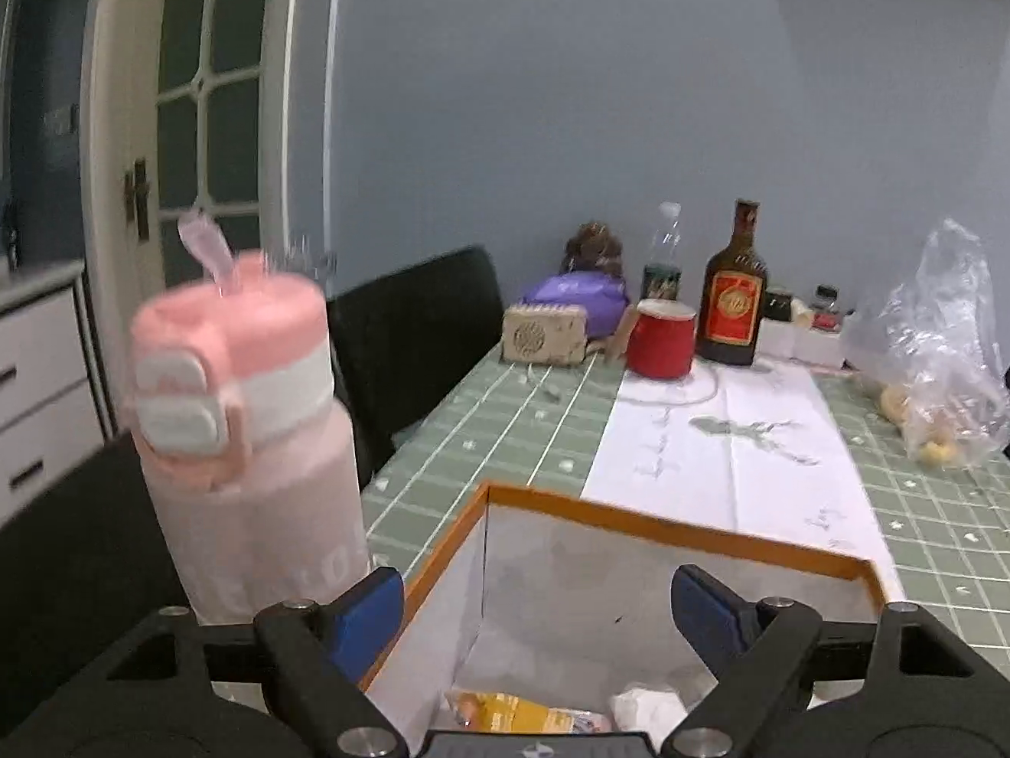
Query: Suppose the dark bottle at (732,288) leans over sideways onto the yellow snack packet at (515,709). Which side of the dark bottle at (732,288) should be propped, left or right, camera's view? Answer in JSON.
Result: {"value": "left"}
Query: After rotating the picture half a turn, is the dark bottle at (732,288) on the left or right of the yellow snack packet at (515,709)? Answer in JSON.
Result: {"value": "left"}
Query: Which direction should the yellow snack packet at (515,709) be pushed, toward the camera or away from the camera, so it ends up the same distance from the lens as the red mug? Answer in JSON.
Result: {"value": "away from the camera"}
